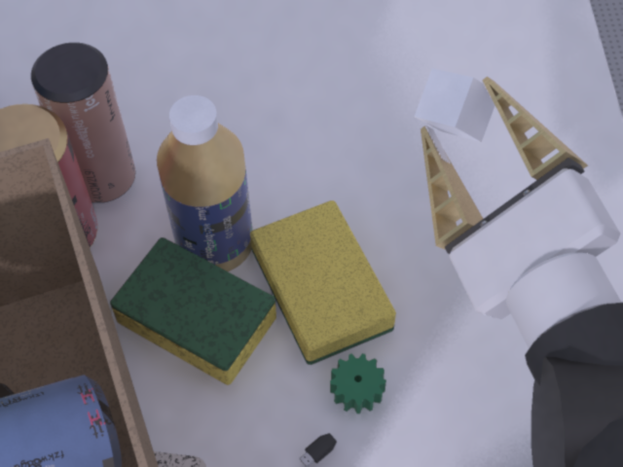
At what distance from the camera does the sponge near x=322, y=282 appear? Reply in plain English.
It's 76.7 centimeters away.
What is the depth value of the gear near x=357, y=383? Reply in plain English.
Around 73.7 centimeters.
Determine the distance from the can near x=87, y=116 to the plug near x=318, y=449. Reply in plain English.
They're about 27.8 centimeters apart.
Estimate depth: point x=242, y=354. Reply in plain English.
Close to 74.6 centimeters.
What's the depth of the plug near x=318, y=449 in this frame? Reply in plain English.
Roughly 72.4 centimeters from the viewpoint.
